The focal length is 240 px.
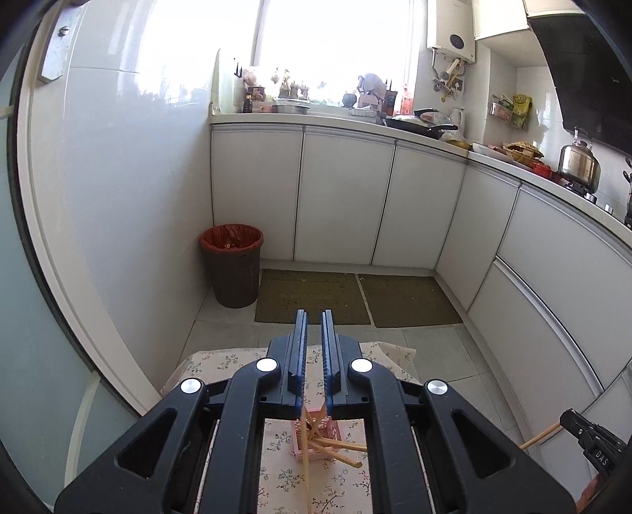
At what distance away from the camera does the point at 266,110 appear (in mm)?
1218

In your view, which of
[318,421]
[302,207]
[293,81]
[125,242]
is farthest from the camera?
[293,81]

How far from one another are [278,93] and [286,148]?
0.674 m

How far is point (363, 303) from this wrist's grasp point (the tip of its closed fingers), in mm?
1030

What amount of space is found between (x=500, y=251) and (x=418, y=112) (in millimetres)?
845

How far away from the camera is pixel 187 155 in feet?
2.322

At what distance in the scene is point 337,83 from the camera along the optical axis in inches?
50.52

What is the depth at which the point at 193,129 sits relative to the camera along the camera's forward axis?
0.706m

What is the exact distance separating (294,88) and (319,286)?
4.012ft

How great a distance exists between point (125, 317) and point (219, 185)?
0.727 metres

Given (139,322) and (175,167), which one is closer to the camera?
(139,322)

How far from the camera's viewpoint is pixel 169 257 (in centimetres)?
68.2

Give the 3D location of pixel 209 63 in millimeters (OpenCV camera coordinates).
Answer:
(-420, -766, 655)

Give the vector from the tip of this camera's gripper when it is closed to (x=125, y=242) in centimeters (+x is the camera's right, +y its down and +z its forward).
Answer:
(-44.8, -7.4, 31.0)

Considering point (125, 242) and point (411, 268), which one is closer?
point (125, 242)

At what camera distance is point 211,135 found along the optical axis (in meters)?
0.876

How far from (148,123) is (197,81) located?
0.342 metres

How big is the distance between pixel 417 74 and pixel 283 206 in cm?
129.3

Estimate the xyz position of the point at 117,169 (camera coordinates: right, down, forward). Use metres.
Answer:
(-0.432, -0.194, 0.368)

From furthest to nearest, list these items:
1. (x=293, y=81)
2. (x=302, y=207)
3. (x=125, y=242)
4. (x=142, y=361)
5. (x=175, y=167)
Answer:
1. (x=293, y=81)
2. (x=302, y=207)
3. (x=175, y=167)
4. (x=142, y=361)
5. (x=125, y=242)

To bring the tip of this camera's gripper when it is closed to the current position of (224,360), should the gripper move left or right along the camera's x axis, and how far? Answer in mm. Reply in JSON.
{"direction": "left", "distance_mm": 207}

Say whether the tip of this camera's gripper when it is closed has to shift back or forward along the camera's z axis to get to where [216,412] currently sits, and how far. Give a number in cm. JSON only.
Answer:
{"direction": "back", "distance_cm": 7.0}

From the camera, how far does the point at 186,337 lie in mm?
810

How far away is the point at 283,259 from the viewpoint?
1.219 meters

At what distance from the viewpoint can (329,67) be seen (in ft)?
4.084

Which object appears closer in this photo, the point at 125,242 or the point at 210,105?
the point at 125,242

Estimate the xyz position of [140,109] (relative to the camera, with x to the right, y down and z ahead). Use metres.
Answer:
(-0.423, -0.360, 0.387)
